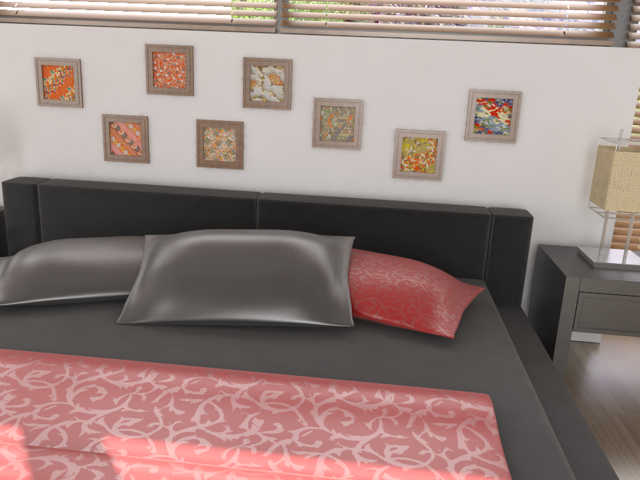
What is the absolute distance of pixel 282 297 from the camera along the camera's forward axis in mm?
1810

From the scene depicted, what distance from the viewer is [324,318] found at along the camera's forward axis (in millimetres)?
1803

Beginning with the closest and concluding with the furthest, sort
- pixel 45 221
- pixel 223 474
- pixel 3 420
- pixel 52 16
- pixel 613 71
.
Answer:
1. pixel 223 474
2. pixel 3 420
3. pixel 613 71
4. pixel 45 221
5. pixel 52 16

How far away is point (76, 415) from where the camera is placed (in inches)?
51.1

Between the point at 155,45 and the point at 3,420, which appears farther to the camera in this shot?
the point at 155,45

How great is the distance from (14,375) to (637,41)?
8.54ft

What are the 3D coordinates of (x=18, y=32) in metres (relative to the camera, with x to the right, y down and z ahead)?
(-1.26, -0.87, 2.50)

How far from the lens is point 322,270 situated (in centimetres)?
188

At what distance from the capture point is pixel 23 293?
1.86 m

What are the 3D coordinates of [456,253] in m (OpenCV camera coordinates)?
(0.53, 0.05, 2.36)

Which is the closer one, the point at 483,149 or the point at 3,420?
the point at 3,420

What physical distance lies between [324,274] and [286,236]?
7.5 inches

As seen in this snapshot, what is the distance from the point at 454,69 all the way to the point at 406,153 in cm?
38

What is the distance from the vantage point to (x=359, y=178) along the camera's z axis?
8.24 feet

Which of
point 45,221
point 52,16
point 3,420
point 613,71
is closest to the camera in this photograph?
point 3,420

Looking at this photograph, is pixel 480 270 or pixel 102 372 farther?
pixel 480 270

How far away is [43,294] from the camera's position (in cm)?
187

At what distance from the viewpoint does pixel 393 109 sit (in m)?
2.42

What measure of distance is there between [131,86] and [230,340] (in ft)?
4.31

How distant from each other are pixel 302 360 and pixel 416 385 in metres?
0.32

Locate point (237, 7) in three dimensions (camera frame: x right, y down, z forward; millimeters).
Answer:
(-361, -1022, 2632)

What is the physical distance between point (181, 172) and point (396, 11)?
1.15 m

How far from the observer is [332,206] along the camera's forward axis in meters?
2.36
